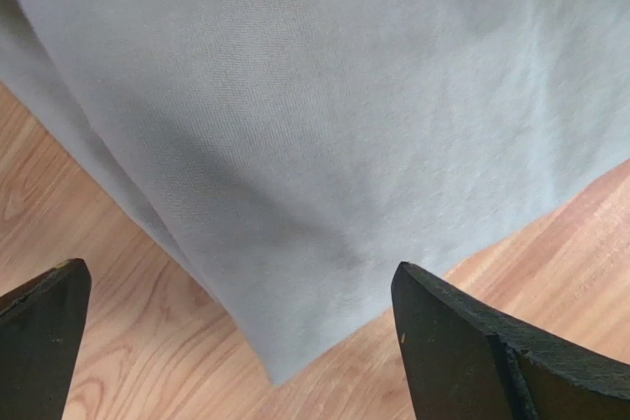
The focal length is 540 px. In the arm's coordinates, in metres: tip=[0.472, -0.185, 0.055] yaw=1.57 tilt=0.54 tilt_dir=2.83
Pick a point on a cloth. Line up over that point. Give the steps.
Cloth: at (337, 81)
Where the gripper would land: (221, 224)
Error right in the image ≈ 0.037 m
Error up in the image ≈ 0.048 m
Image right, in the arm's axes = (cos(yaw), sin(yaw)) = (cos(1.57), sin(1.57)) = (0.001, 1.000)
Image up, in the arm's axes = (-sin(yaw), cos(yaw)) = (-1.000, 0.001)
Move = error right * image right + error up * image up = 0.037 * (0.001, 1.000) + 0.048 * (-1.000, 0.001) = (-0.048, 0.037) m
Target = tip + move = (0.472, -0.185) + (-0.048, 0.037) = (0.424, -0.148) m
Distance to move = sqrt((-0.048)^2 + 0.037^2) = 0.061 m
Lined up before the move (within 0.02 m)? 0.061 >= 0.02, so no
